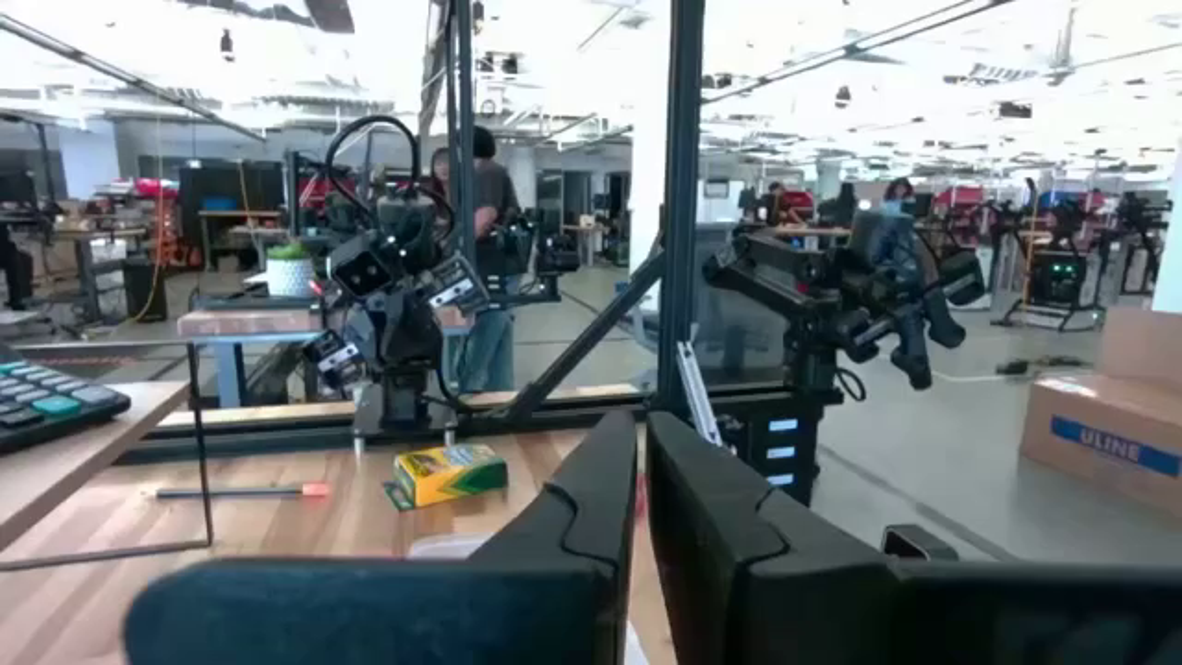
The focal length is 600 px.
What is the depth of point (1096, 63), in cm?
390.5
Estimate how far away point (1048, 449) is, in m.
2.64
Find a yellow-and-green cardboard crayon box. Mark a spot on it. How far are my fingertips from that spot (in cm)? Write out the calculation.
Where the fingertips would meet: at (650, 442), depth ~ 11.0 cm
Yellow-and-green cardboard crayon box: at (440, 473), depth ~ 58.9 cm
Ahead = object depth - fingertip depth = 58.9 - 11.0 = 47.9 cm
Right of the fingertips ~ -16.3 cm
Down from the fingertips ~ 11.5 cm
Total distance = sqrt(ahead**2 + right**2 + down**2) = sqrt(47.9**2 + (-16.3)**2 + 11.5**2) = 51.9 cm
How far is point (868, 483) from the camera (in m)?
2.43
